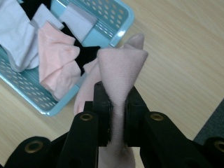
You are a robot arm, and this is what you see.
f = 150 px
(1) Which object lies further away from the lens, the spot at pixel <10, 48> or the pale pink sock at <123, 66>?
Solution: The spot at pixel <10, 48>
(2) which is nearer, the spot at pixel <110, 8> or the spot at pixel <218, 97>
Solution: The spot at pixel <110, 8>
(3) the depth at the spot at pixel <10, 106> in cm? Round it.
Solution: Roughly 29 centimetres
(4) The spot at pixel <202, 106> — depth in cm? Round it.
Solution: Roughly 32 centimetres
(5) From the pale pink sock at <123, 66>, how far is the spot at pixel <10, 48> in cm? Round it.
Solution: Roughly 29 centimetres
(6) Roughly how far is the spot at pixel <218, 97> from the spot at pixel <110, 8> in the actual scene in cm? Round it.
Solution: Roughly 27 centimetres
